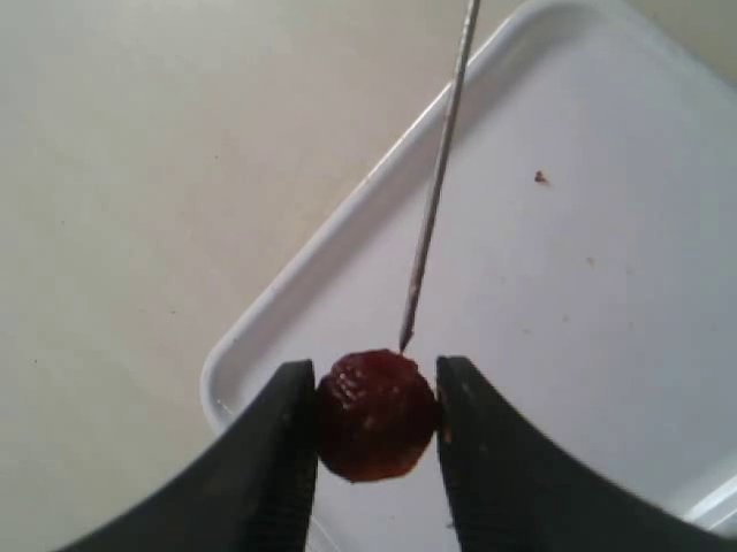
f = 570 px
Q: Quick one: depth of the spot at (278, 96)?
A: about 272 mm
Q: From the viewpoint of this shot, is the spot at (424, 439) under 300 mm away?
A: yes
Q: distance camera the spot at (412, 44)
A: about 248 mm
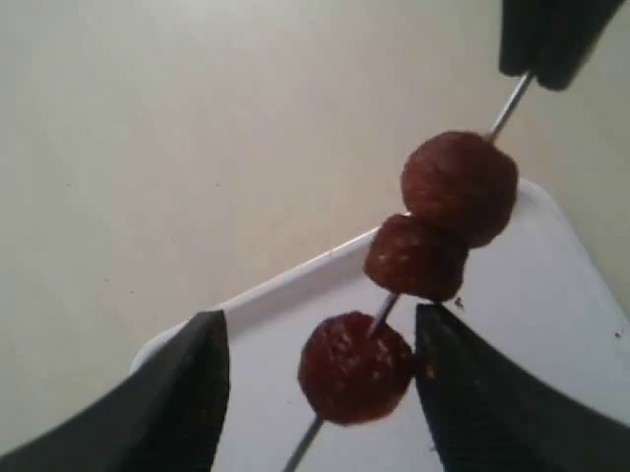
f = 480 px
Q: Quick one: depth of the spot at (39, 260)?
A: about 324 mm
Q: From the viewpoint of this shot, is the spot at (344, 74) under 510 mm away?
A: yes
Q: distance camera the spot at (136, 277)
A: about 306 mm
